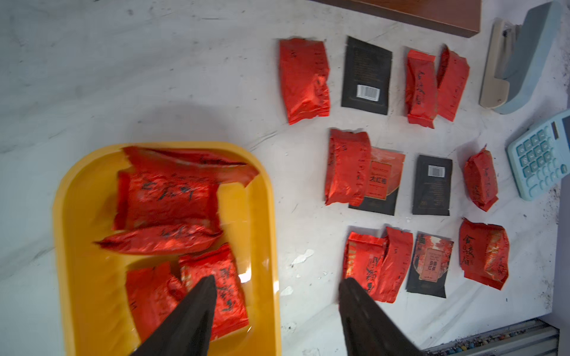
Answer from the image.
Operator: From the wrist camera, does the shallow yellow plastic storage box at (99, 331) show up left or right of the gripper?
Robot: left
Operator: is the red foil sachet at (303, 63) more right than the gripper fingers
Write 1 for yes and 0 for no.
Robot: 1
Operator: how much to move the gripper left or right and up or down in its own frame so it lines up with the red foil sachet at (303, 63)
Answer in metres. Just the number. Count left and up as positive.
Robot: (-0.027, 0.092)
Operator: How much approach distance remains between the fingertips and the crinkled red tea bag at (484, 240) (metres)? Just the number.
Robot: 0.175
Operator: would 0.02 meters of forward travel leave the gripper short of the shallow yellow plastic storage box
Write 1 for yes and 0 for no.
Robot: 1
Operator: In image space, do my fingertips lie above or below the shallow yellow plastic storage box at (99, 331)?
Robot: above
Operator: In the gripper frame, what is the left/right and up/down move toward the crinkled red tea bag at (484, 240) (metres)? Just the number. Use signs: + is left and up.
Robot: (-0.322, -0.140)
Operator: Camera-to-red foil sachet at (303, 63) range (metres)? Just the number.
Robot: 0.229
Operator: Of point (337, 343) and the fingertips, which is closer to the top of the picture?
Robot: the fingertips
